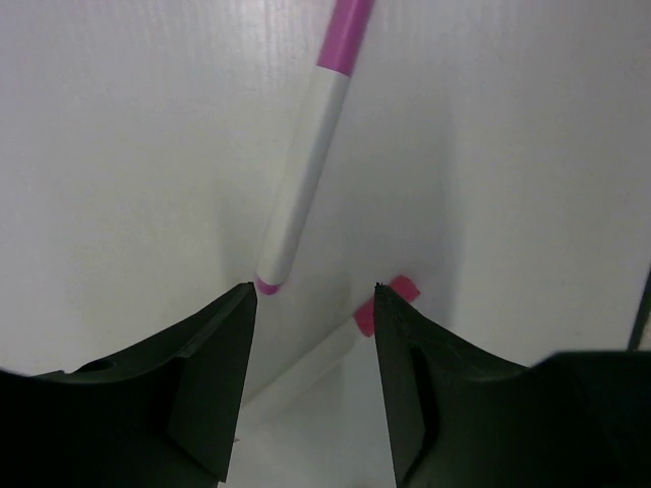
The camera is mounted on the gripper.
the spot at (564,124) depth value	155 mm
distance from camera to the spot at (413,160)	159 mm
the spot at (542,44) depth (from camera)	144 mm
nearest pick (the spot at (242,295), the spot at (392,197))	the spot at (242,295)
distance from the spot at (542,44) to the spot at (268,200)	118 mm
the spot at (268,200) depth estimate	164 mm
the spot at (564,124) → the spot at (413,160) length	60 mm
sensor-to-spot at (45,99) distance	147 mm
